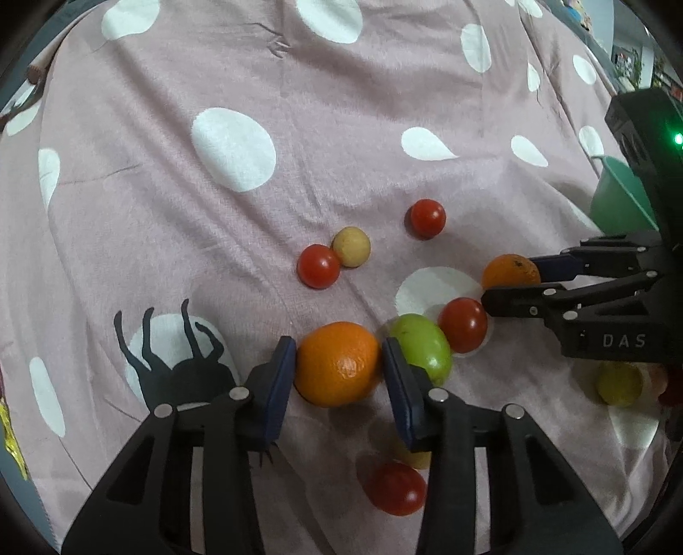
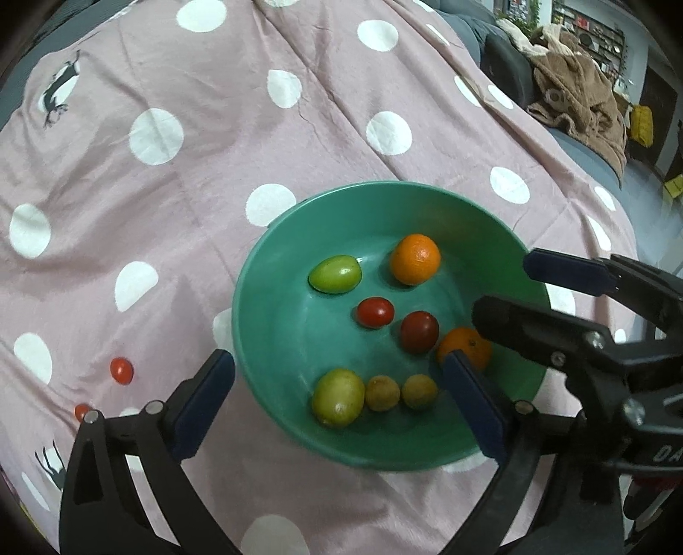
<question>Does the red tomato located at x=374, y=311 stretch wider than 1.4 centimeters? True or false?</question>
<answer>True.</answer>
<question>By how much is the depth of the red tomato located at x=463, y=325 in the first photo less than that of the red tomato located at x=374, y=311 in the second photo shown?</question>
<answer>7.3 centimeters.</answer>
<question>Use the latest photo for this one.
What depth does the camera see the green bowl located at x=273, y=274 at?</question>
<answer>19.0 centimeters.</answer>
